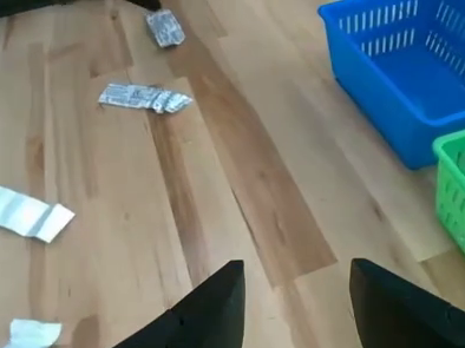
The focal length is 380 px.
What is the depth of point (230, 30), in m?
0.399
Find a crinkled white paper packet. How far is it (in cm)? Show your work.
Location: (6, 208)
Edges: (15, 231), (26, 196)
Span in the image = √((26 - 15)² + (231 - 196)²) = 37 px
True span ≈ 2.7 cm
Distance from the camera = focal length · true span / span in the image = 380 · 2.7 / 37 = 27.7 cm
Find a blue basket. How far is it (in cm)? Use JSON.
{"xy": [441, 70], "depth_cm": 32.7}
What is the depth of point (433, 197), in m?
0.257
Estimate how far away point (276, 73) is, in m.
0.350
